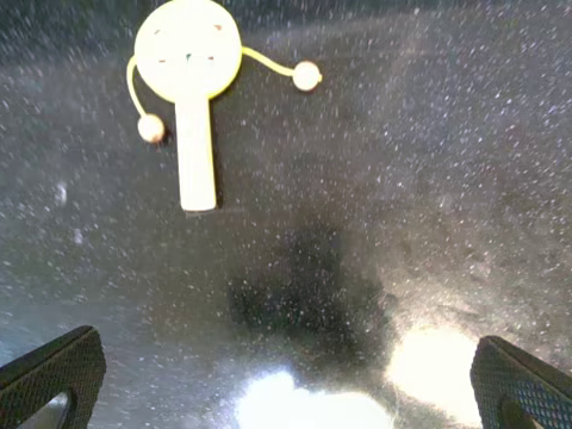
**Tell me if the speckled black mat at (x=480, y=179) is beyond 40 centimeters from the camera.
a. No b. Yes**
a

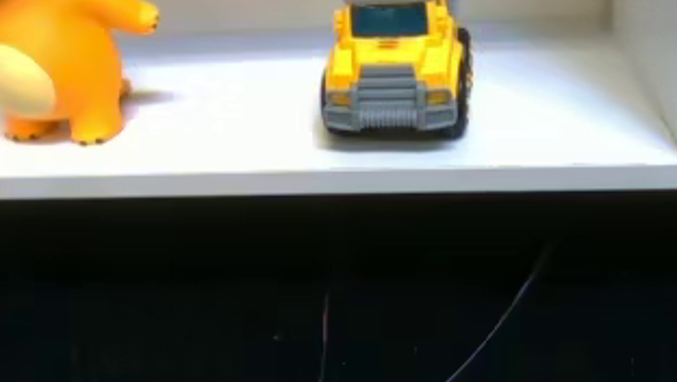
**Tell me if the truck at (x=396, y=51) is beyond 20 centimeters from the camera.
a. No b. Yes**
b

